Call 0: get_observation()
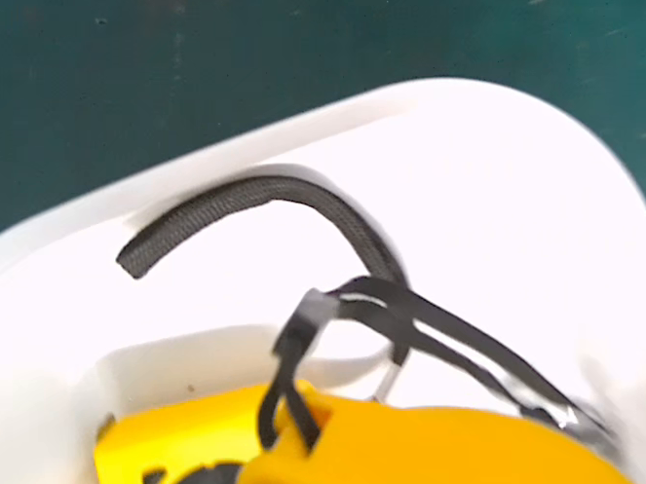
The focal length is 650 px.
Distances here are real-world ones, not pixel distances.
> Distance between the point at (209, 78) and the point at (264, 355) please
roughly 7.9 cm
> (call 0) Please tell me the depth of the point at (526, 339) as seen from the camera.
About 20.5 cm.
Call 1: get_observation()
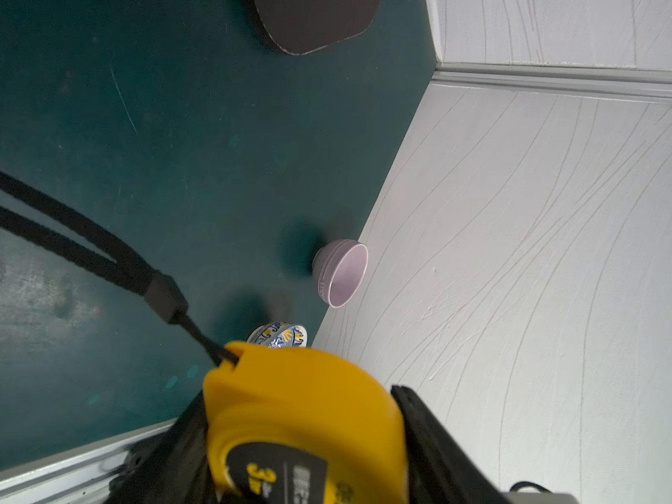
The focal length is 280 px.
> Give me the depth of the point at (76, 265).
Looks like 20.7 cm.
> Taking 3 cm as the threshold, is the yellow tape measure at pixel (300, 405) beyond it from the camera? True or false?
true
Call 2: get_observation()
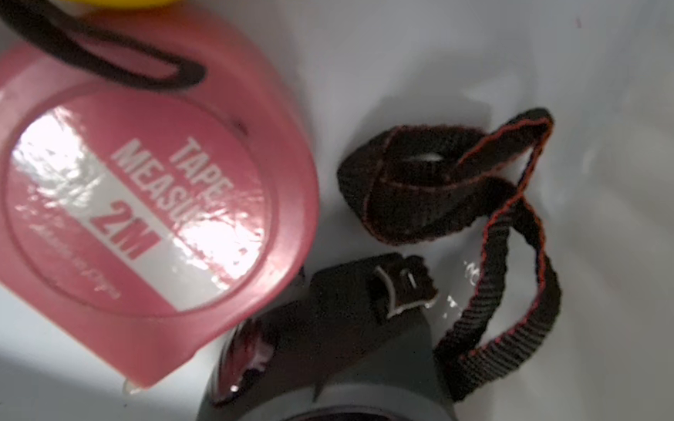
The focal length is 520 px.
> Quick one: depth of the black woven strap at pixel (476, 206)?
That's 10.8 cm.
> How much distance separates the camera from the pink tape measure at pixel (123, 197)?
8.8 cm.
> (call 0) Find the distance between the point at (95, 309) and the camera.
Somewhere near 20.9 cm.
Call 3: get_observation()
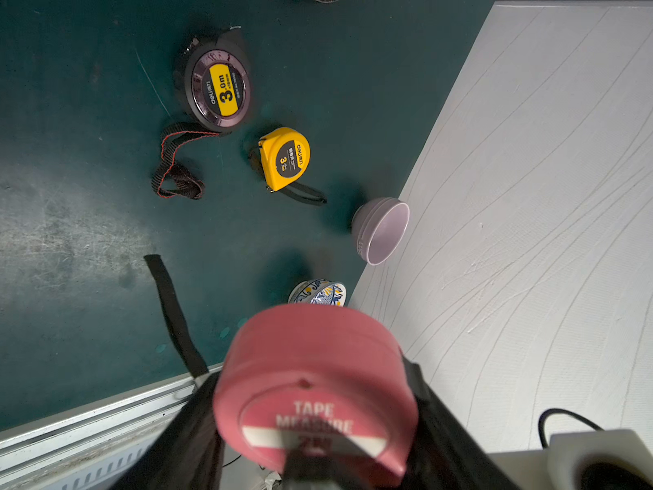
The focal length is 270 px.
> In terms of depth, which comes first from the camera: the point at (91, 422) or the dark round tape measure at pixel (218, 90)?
Should be the dark round tape measure at pixel (218, 90).
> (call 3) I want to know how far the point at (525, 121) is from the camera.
48.9 cm.
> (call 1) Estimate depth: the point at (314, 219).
44.6 cm or so.
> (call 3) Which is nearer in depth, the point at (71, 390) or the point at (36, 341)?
The point at (36, 341) is nearer the lens.
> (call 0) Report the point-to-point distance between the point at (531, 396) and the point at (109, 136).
Straight line: 14.6 cm.
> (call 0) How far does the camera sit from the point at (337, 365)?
21.1 cm or so.
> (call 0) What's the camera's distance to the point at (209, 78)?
The point at (209, 78) sits about 19.3 cm away.
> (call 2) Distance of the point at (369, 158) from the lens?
10.4 cm.
